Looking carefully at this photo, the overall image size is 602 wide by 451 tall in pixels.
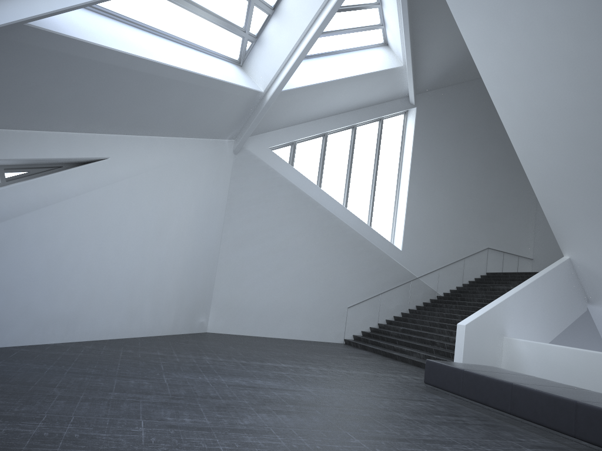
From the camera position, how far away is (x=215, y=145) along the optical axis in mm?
15071

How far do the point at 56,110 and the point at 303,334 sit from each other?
11.2m

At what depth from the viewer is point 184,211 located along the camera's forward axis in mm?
13614

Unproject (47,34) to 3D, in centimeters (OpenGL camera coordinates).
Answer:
(-352, 265, -724)

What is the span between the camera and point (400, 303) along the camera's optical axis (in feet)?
65.8

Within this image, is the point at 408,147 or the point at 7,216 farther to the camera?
the point at 408,147

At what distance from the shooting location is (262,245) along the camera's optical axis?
16.8 meters

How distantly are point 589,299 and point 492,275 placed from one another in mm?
5141

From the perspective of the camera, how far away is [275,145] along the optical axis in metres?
17.4

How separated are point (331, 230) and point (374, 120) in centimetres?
508

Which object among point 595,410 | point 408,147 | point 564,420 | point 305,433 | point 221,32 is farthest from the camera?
point 408,147

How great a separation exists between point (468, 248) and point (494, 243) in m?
1.82

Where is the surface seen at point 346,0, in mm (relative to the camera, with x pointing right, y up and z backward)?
(1319, 6508, -15088)

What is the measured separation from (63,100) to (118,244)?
10.9 ft

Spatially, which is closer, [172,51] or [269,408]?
[269,408]

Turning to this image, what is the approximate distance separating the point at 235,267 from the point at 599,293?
1136 cm

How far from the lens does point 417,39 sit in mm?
16975

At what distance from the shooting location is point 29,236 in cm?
851

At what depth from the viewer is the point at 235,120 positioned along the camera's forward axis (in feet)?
49.2

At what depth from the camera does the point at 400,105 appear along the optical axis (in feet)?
67.4

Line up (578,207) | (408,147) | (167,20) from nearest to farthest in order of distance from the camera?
(167,20)
(578,207)
(408,147)

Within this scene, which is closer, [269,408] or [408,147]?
[269,408]

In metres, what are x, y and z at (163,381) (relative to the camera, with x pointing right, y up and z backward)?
(-1.87, -2.14, -7.11)
